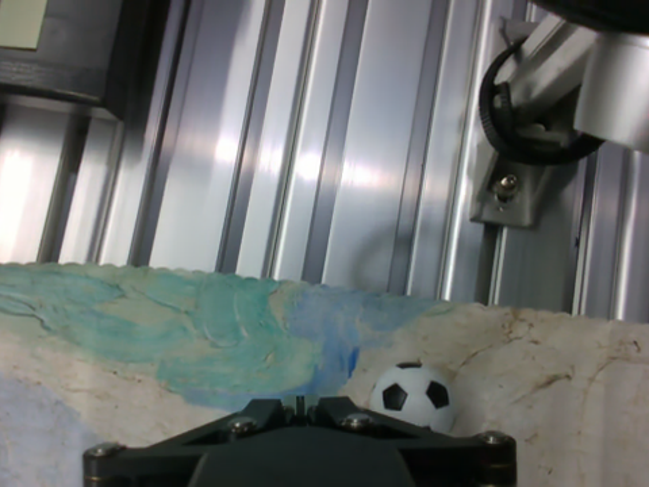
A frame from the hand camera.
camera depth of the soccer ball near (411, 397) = 24.1 centimeters
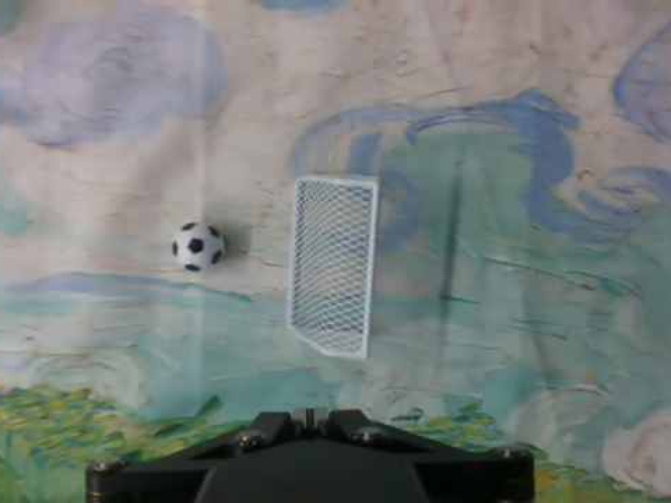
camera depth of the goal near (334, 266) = 44.4 centimeters
